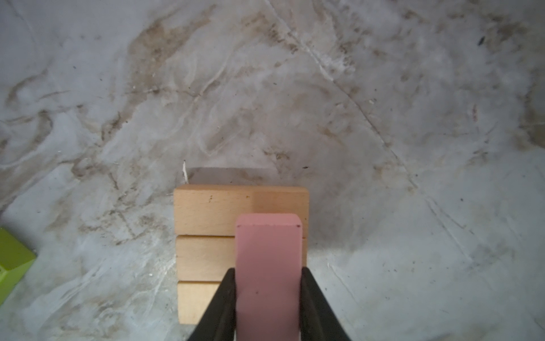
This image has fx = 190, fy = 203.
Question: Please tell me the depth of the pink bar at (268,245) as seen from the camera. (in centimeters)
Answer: About 8.4 cm from the camera.

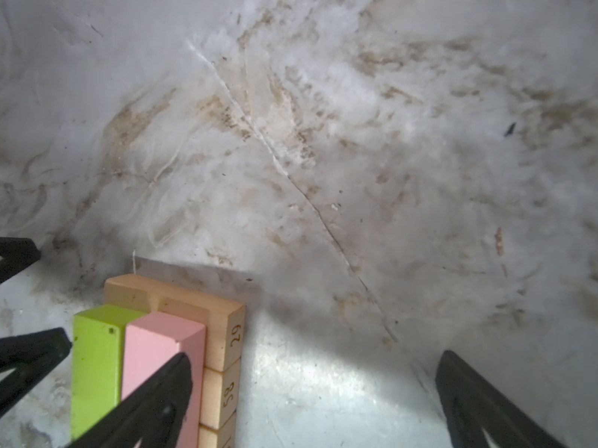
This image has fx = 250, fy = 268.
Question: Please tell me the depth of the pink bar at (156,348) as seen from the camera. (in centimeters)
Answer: About 10.6 cm from the camera.

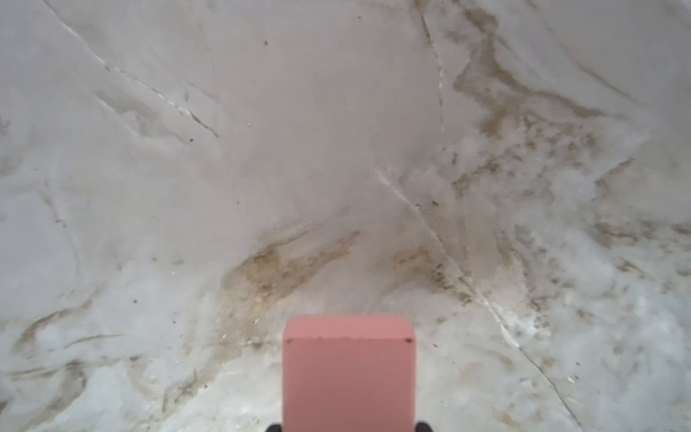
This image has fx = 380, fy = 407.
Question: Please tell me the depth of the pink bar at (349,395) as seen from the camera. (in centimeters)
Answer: About 8.3 cm from the camera.

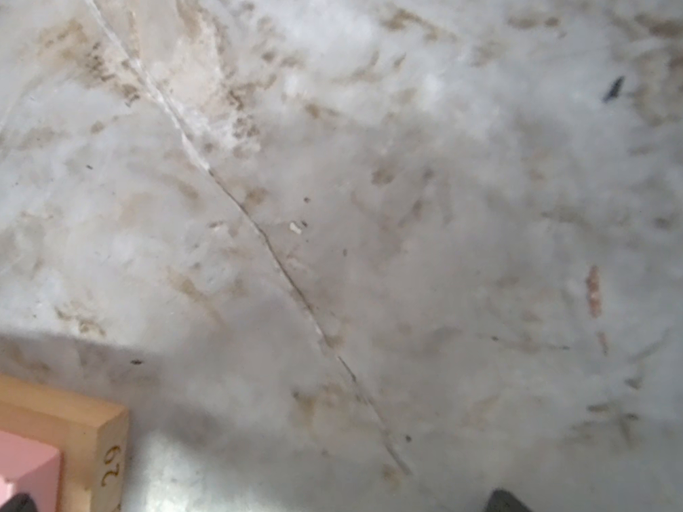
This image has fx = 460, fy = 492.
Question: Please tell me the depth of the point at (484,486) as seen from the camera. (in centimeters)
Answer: About 10.5 cm from the camera.

